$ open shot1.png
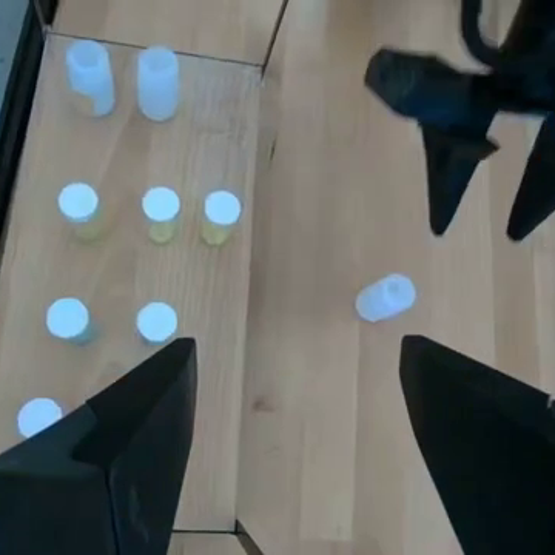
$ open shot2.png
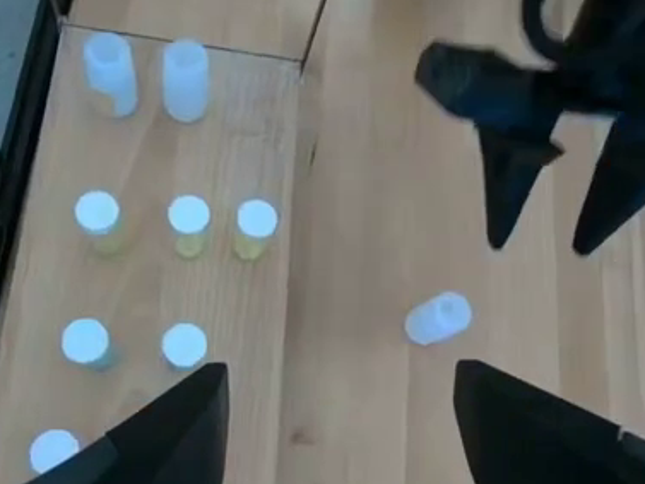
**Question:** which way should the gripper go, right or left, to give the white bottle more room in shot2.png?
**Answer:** right

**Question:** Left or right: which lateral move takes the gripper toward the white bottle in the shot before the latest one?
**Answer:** left

